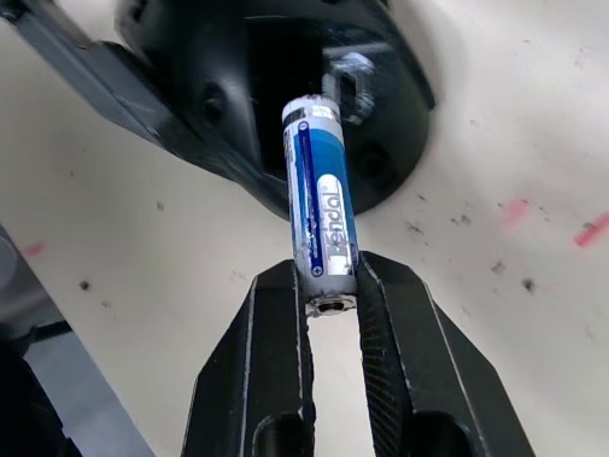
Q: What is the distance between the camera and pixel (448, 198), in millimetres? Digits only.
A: 137
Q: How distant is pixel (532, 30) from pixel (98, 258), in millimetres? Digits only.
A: 154
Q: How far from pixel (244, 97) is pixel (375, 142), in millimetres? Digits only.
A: 38
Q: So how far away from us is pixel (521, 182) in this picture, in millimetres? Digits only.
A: 134
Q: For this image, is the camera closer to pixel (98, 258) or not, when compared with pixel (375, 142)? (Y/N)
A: N.
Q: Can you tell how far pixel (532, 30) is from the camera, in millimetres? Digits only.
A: 139
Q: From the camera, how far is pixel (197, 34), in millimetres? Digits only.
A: 130
